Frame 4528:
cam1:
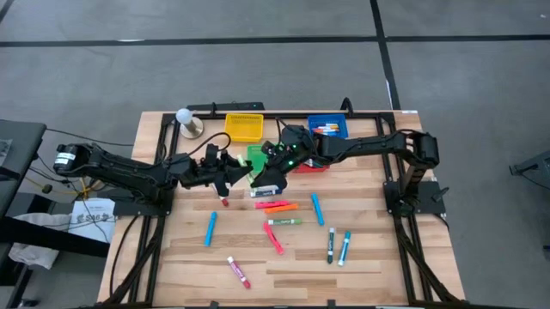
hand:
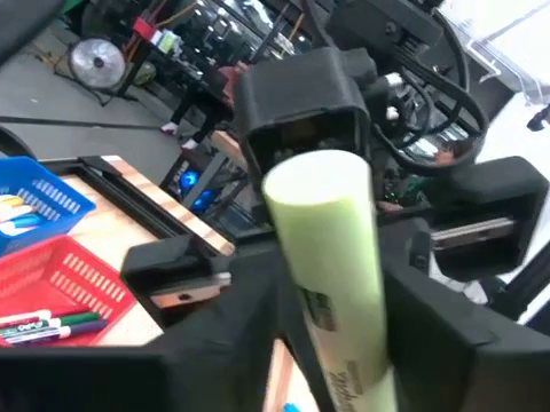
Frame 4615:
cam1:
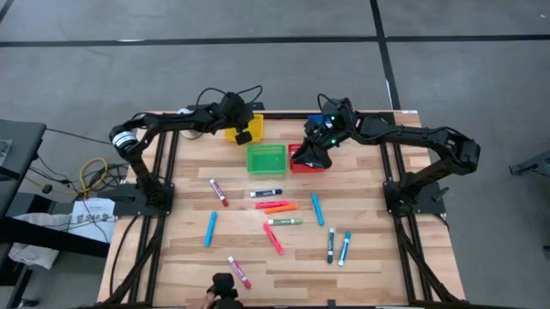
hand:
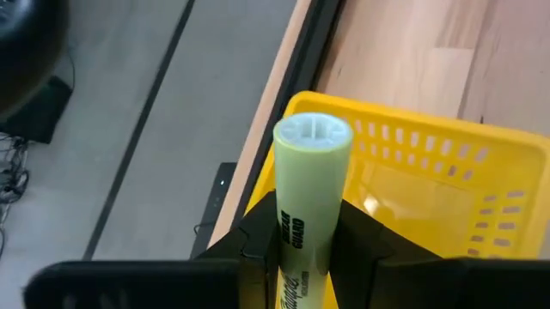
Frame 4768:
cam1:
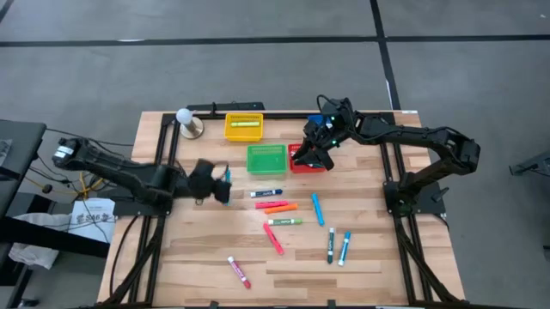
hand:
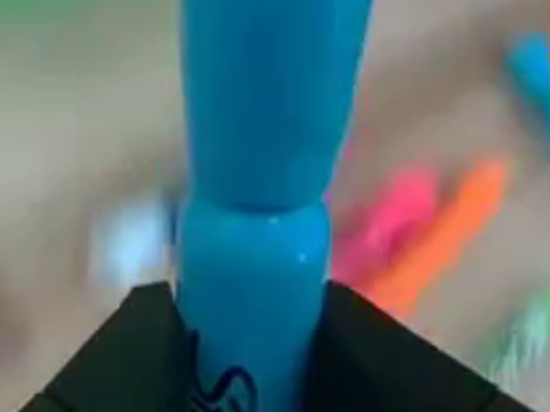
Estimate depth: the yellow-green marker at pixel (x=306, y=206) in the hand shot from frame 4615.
70mm

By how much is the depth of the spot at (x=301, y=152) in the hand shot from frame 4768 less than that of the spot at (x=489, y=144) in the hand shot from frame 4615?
28mm

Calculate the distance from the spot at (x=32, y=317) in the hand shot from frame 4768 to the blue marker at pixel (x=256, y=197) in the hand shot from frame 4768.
172mm

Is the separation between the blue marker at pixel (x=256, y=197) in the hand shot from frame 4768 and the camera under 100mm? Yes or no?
yes

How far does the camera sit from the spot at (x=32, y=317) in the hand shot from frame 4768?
240mm

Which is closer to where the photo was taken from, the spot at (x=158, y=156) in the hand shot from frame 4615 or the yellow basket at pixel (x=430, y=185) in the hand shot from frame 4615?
the yellow basket at pixel (x=430, y=185) in the hand shot from frame 4615

